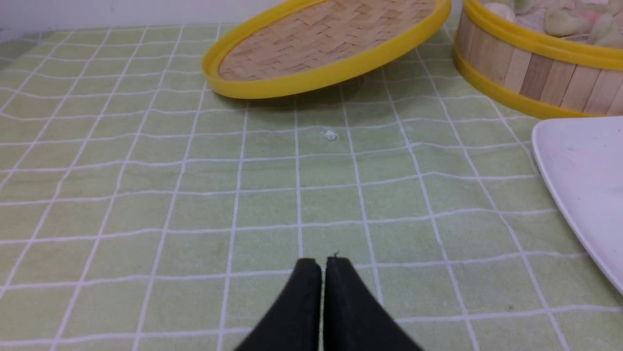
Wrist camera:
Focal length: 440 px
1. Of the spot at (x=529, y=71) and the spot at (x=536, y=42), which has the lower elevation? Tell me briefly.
Of the spot at (x=529, y=71) and the spot at (x=536, y=42), the spot at (x=529, y=71) is lower.
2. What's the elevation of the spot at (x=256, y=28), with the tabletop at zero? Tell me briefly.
Measured up from the tabletop, the spot at (x=256, y=28) is at 2.2cm.
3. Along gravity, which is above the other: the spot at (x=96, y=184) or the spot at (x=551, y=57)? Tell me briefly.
The one that's higher is the spot at (x=551, y=57).
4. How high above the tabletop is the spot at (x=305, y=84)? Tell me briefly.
Measured up from the tabletop, the spot at (x=305, y=84) is at 5.3cm.
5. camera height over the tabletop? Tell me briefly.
The camera is 23.6cm above the tabletop.
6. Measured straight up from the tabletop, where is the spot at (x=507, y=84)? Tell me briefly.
The spot at (x=507, y=84) is 2.1cm above the tabletop.
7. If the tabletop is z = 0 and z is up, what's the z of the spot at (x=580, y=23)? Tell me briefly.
Measured up from the tabletop, the spot at (x=580, y=23) is at 4.8cm.
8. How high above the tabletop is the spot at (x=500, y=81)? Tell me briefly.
The spot at (x=500, y=81) is 2.0cm above the tabletop.
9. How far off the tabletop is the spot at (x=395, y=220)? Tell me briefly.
The spot at (x=395, y=220) is 0.0cm above the tabletop.
